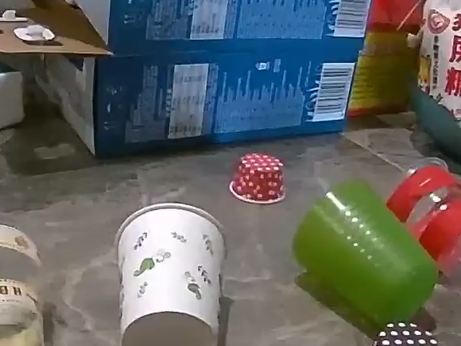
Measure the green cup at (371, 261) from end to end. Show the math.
Physical size ~ 9.5 cm
Edge pixels: (314, 204), (418, 308)
Size in pixels = sqrt((418 - 314)**2 + (308 - 204)**2) = 147 px
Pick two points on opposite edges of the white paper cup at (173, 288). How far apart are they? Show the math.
Physical size ~ 5.2 cm
Edge pixels: (121, 288), (218, 288)
Size in pixels = 218 - 121 = 97 px
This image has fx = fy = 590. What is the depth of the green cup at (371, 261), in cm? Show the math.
Depth = focal length * physical size / size in pixels = 590 * 9.5 / 147 = 38.1 cm
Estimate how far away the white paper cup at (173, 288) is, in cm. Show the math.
Depth = focal length * physical size / size in pixels = 590 * 5.2 / 97 = 31.6 cm
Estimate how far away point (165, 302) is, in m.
0.298
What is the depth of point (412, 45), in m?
0.675
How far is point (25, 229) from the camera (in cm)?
43.6
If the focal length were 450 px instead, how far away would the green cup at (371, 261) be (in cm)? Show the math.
Depth = focal length * physical size / size in pixels = 450 * 9.5 / 147 = 29.1 cm
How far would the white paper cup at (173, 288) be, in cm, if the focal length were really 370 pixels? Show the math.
Depth = focal length * physical size / size in pixels = 370 * 5.2 / 97 = 19.8 cm
